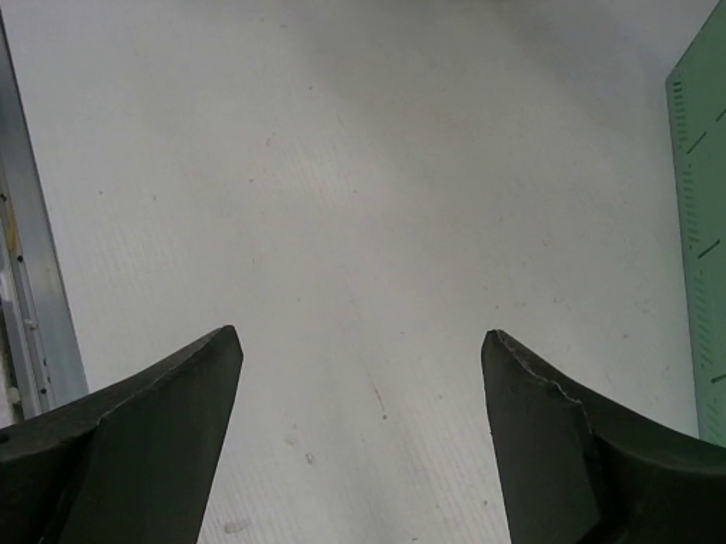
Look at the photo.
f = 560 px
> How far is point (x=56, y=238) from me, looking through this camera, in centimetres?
I'd say 37.4 centimetres.
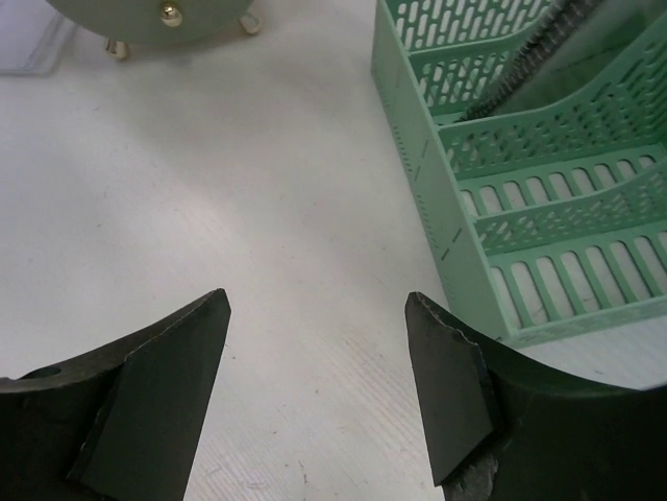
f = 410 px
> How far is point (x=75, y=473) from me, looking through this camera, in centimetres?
I'd say 6.7 centimetres.
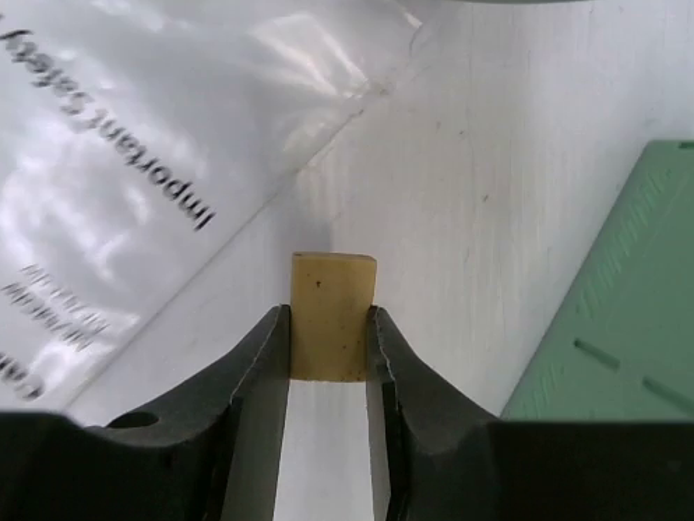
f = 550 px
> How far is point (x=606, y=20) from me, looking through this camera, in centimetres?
I'd say 19.8 centimetres.
